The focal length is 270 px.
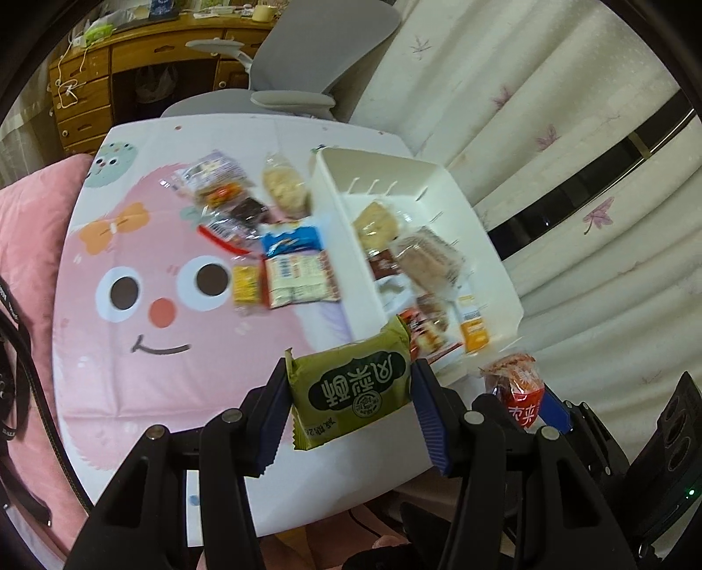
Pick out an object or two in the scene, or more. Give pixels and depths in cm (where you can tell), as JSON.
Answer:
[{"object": "pink cushion", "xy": [26, 228]}, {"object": "black bag strap", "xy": [18, 333]}, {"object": "bin", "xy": [496, 259], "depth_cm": 37.1}, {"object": "green snack packet", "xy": [351, 388], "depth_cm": 10.9}, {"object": "pink cartoon tablecloth", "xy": [132, 360], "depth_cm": 21.0}]

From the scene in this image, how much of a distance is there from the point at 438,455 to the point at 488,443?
0.061 ft

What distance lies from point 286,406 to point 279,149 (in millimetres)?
442

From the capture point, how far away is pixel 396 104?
53.6 cm

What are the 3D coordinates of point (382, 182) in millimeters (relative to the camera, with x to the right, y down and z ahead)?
(55, -191, 418)

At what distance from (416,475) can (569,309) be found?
13.00 inches

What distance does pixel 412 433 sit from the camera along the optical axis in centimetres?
30.3

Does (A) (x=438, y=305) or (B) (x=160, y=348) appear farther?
(A) (x=438, y=305)

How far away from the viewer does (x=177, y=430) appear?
205mm

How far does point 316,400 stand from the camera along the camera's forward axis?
0.10 metres

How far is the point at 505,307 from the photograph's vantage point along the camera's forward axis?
0.37 m

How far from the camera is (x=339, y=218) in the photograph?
0.28m

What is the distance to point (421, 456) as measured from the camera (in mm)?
295

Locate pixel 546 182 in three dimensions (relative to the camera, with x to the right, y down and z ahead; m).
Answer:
(0.305, -0.178, 0.308)

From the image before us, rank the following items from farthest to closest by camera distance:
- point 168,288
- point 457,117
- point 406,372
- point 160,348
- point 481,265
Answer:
point 457,117
point 481,265
point 168,288
point 160,348
point 406,372

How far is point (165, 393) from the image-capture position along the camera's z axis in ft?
0.70

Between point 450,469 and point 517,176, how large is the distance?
0.45m

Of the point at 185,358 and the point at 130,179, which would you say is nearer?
the point at 185,358
